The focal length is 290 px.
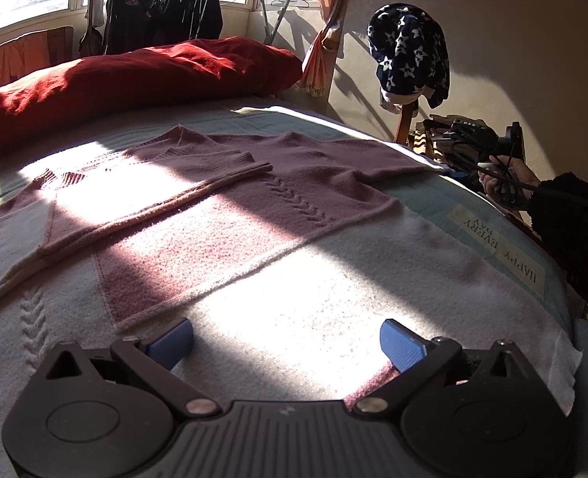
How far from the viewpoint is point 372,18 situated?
0.800 meters

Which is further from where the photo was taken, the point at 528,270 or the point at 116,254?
the point at 528,270

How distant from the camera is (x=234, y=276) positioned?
17.8 cm

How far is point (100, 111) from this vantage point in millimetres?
455

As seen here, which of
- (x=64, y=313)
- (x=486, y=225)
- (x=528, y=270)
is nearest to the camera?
(x=64, y=313)

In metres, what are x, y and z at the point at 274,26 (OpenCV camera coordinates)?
(-0.147, -1.740, 1.909)

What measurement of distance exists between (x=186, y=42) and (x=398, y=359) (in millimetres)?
936

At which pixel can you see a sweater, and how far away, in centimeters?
(228, 206), 23.7 centimeters

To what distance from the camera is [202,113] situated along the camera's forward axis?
1.779 ft

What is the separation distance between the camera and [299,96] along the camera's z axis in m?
1.974

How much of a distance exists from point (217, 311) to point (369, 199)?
0.685 feet

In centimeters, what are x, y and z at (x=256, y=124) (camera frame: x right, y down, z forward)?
(-6.8, -21.4, 51.2)

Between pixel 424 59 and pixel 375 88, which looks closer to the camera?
pixel 424 59

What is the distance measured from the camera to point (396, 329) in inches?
4.86

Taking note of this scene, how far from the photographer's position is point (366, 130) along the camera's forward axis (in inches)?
65.50

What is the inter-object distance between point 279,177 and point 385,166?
193 millimetres

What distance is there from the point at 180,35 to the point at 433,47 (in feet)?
4.968

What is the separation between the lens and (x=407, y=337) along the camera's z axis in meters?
0.111
